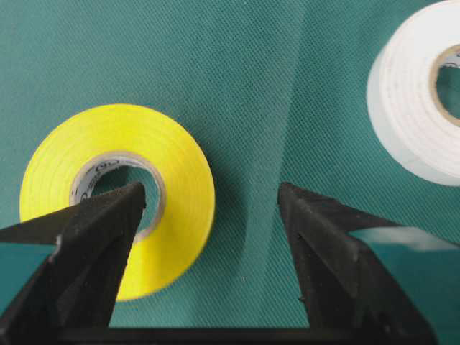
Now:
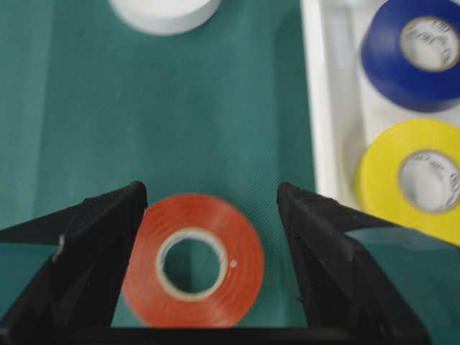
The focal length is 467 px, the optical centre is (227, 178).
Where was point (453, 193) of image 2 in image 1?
out of view
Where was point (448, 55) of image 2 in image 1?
out of view
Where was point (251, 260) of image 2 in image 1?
out of view
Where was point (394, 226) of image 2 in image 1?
on the gripper
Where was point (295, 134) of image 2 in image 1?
out of view
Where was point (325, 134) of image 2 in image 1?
out of view
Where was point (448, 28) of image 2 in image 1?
out of view
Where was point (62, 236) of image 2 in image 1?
on the gripper
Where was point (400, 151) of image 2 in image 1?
out of view
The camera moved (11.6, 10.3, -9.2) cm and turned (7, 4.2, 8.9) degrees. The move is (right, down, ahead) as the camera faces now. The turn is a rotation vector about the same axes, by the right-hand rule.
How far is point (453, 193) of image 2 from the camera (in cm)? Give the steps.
In image 1: out of view, so can't triangulate
Depth by eye ≈ 25.7 cm
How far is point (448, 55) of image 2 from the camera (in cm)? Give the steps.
In image 1: out of view, so can't triangulate
Depth by eye ≈ 28.6 cm
